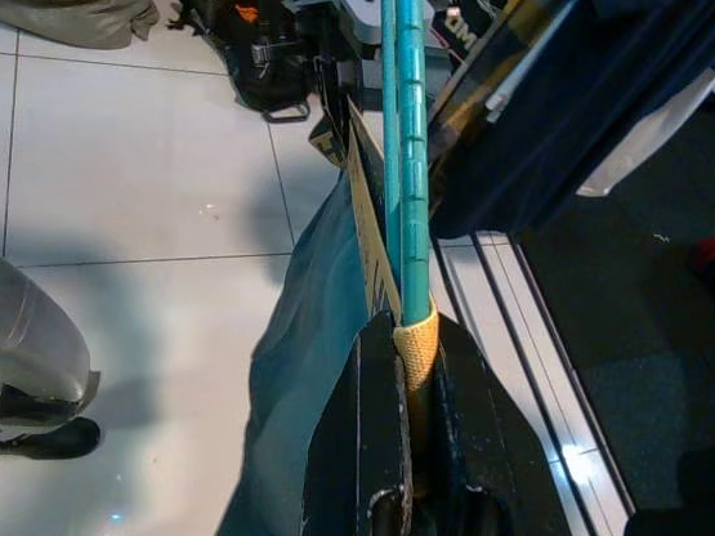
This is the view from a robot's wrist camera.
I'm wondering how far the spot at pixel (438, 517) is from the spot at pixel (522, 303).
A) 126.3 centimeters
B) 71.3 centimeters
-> A)
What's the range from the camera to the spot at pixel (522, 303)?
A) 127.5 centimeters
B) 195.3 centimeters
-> A)
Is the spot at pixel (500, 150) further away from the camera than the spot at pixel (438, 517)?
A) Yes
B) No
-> A)
